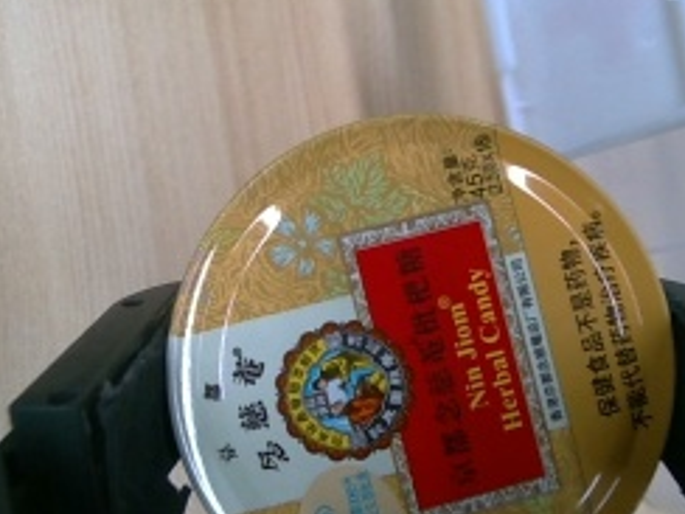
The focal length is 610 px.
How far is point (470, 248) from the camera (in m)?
0.078
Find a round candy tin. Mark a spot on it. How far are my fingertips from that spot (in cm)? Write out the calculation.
Where the fingertips would meet: at (409, 308), depth ~ 11.2 cm
Round candy tin: at (422, 349), depth ~ 7.7 cm
Ahead = object depth - fingertip depth = 7.7 - 11.2 = -3.5 cm
Right of the fingertips ~ -0.1 cm
Down from the fingertips ~ 0.3 cm
Straight-line distance = sqrt(ahead**2 + right**2 + down**2) = sqrt((-3.5)**2 + (-0.1)**2 + 0.3**2) = 3.5 cm
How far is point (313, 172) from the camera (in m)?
0.077
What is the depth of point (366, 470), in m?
0.076
